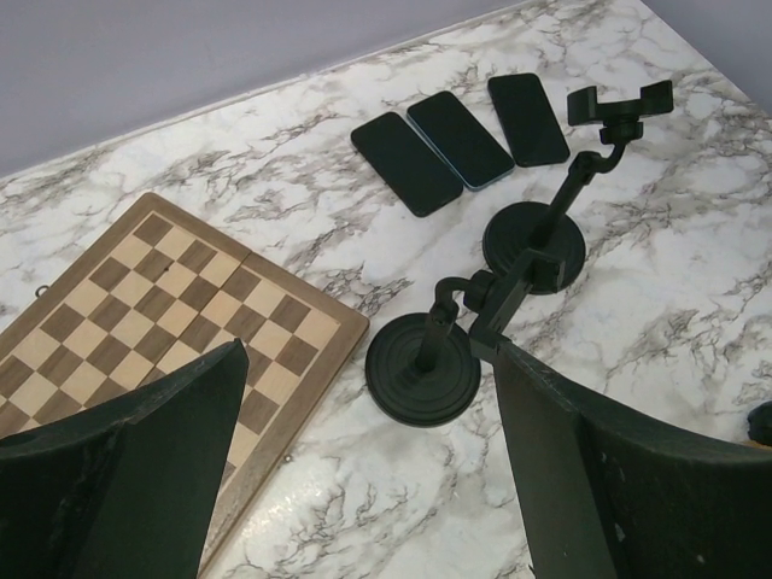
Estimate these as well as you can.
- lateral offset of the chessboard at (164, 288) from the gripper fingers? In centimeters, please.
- Left: 21 centimeters
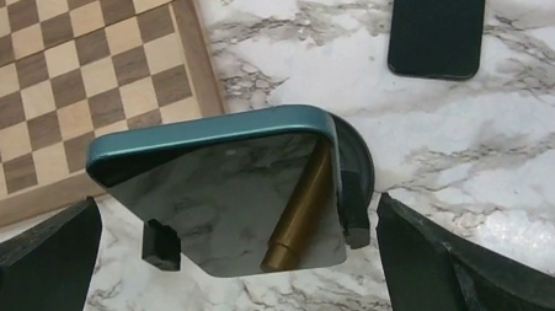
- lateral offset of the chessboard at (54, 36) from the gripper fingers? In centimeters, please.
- Left: 18 centimeters
